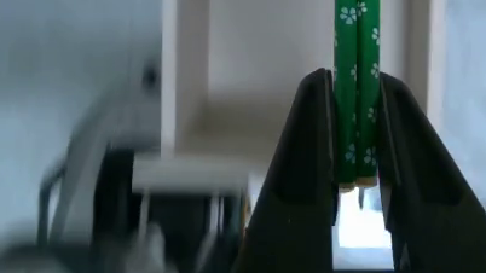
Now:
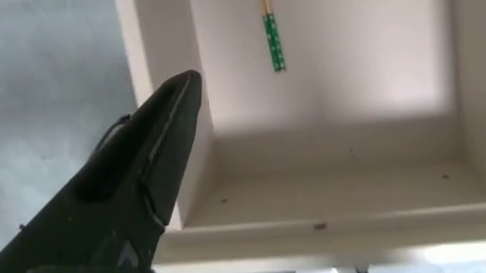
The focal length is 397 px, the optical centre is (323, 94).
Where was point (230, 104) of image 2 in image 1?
[224, 67]
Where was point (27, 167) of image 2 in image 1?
[10, 136]
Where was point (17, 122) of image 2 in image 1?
[12, 91]
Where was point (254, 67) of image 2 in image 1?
[249, 38]
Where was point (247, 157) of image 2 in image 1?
[230, 114]
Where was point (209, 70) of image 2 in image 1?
[213, 36]
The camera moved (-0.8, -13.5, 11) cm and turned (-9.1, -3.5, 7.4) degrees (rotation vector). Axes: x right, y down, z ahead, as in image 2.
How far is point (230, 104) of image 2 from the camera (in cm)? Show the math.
Same point in image 1: (224, 67)
Lens distortion: small
Corrected for the turn = (224, 67) rotated by (9.1, 3.5, -7.4) degrees = (241, 15)
Shift in y = 15 − 104 = -89 px
Pixels from centre = 15 − 94 = -79 px
Depth = (focal length × move down − pixels from centre × move ahead) ÷ shift = (397 × (-13.5) − (-79) × 11) ÷ (-89) = (-5359.5 − (-869)) ÷ (-89) = -4490.5 ÷ (-89) = 50.5 cm
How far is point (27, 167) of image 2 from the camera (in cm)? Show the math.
Same point in image 1: (10, 136)
Lens distortion: small
Corrected for the turn = (10, 136) rotated by (9.1, 3.5, -7.4) degrees = (54, 109)
Shift in y = 109 − 167 = -58 px
Pixels from centre = 109 − 94 = 15 px
Depth = (focal length × move down − pixels from centre × move ahead) ÷ shift = (397 × (-13.5) − 15 × 11) ÷ (-58) = (-5359.5 − 165) ÷ (-58) = -5524.5 ÷ (-58) = 95.2 cm
